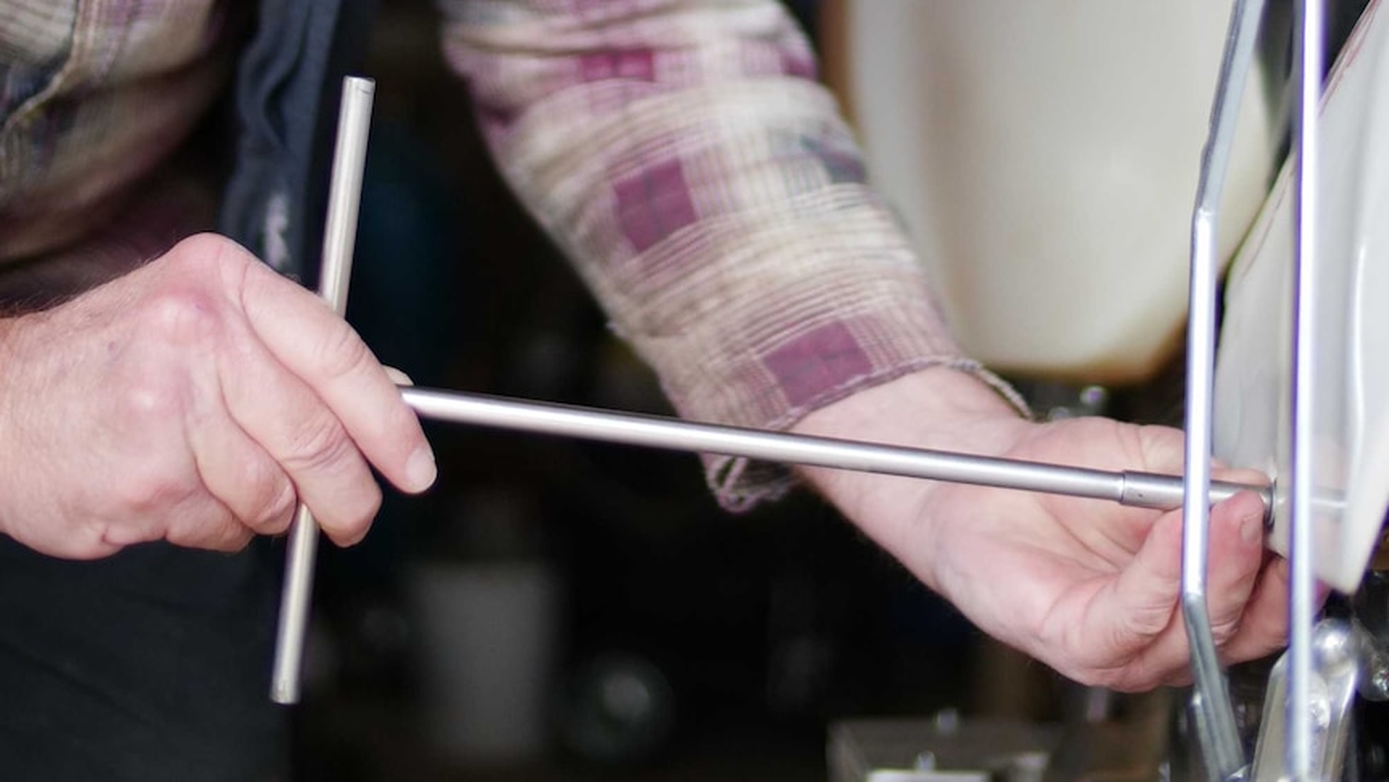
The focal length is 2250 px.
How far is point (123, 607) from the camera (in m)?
1.486
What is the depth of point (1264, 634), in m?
1.142
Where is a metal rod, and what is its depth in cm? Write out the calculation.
Location: (808, 452)
Edges: (402, 394), (1265, 503)
Size in the image = sqrt((1265 - 402)**2 + (503 - 394)**2) = 870 px
Physical size ~ 41.0 cm
Distance from the camera = focal length * physical size / size in the image = 2250 * 41.0 / 870 = 106.0 cm
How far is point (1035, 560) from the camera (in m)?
1.238
